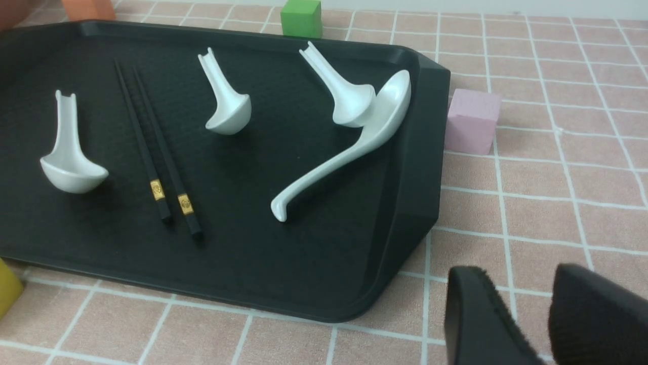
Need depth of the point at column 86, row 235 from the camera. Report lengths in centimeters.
32.2
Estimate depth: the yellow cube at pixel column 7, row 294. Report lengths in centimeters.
28.8
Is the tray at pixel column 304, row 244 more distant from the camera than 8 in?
yep
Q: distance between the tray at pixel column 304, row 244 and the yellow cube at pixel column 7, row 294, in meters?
0.188
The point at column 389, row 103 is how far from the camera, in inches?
14.5
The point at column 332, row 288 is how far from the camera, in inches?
10.8
